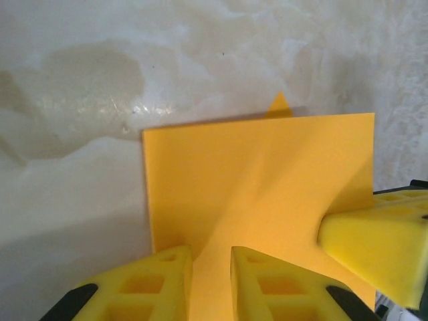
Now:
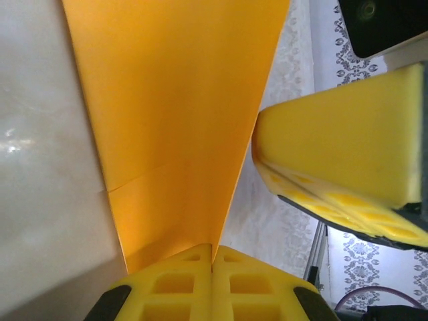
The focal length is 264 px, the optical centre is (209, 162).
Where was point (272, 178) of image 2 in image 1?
moved
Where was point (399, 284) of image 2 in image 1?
out of view
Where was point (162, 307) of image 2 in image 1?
on the gripper
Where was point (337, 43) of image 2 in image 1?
out of view
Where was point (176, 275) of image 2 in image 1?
moved
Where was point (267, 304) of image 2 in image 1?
on the gripper
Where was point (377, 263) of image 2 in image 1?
out of view
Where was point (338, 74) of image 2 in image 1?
out of view
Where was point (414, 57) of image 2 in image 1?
out of view
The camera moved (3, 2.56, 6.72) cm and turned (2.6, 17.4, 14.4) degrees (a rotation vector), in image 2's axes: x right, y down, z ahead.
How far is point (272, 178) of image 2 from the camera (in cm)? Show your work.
Same point in image 1: it moved, so can't triangulate
Depth ≈ 8.2 cm
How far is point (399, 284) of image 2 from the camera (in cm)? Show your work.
Same point in image 1: out of view, so can't triangulate
Depth ≈ 56.8 cm
